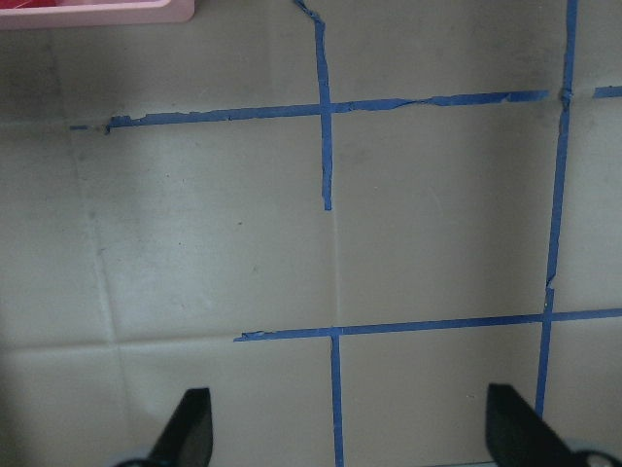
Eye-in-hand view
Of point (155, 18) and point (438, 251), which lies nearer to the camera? Point (155, 18).
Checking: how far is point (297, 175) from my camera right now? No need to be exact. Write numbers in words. Forty-six centimetres.
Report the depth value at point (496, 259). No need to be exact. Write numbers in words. Forty-nine centimetres.
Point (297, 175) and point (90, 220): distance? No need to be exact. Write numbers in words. Twenty-two centimetres.
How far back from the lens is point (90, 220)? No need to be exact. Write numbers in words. Forty-seven centimetres.
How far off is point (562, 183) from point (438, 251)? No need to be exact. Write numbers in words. Fourteen centimetres.
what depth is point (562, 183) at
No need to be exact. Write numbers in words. Forty-seven centimetres.
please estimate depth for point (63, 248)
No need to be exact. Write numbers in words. Forty-seven centimetres.
